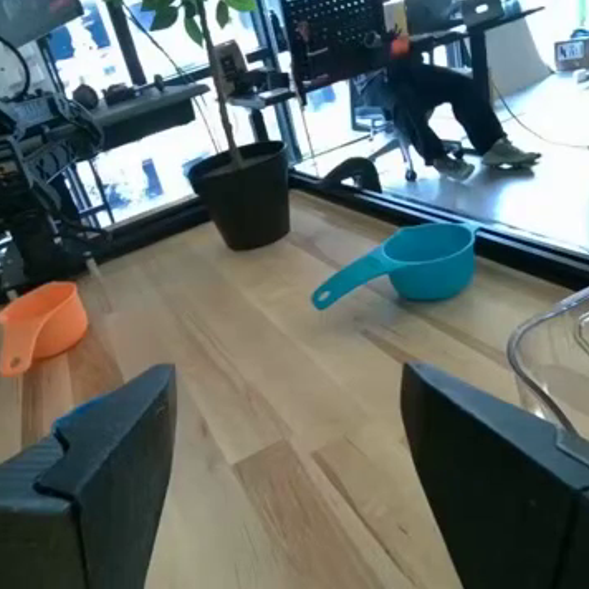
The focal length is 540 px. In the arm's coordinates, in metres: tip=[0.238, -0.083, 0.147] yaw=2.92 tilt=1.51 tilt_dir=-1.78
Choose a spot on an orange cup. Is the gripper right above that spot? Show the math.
Orange cup: pixel (42, 318)
Going straight down, the gripper lands: below the image
Offset right in the image ≈ -0.241 m
Offset up in the image ≈ 0.363 m
Image right, in the arm's axes = (cos(yaw), sin(yaw)) = (cos(2.92), sin(2.92)) = (-0.976, 0.220)
Image up, in the arm's axes = (-sin(yaw), cos(yaw)) = (-0.220, -0.976)
Move = offset right × image right + offset up × image up = -0.241 × (-0.976, 0.220) + 0.363 × (-0.220, -0.976) = (0.155, -0.407) m
Target = tip + move = (0.238, -0.083) + (0.155, -0.407) = (0.393, -0.490) m
Distance to move = √(0.155² + (-0.407)²) = 0.436 m
Lined up (within 0.02 m)? 0.436 ≥ 0.02, so no
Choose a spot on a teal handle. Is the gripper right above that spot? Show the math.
Teal handle: pixel (373, 265)
Going straight down, the gripper lands: below the image
Offset right in the image ≈ 0.063 m
Offset up in the image ≈ 0.299 m
Image right, in the arm's axes = (cos(yaw), sin(yaw)) = (cos(2.92), sin(2.92)) = (-0.976, 0.220)
Image up, in the arm's axes = (-sin(yaw), cos(yaw)) = (-0.220, -0.976)
Move = offset right × image right + offset up × image up = 0.063 × (-0.976, 0.220) + 0.299 × (-0.220, -0.976) = (-0.127, -0.278) m
Target = tip + move = (0.238, -0.083) + (-0.127, -0.278) = (0.111, -0.361) m
Distance to move = √((-0.127)² + (-0.278)²) = 0.306 m
Lined up (within 0.02 m)? 0.306 ≥ 0.02, so no
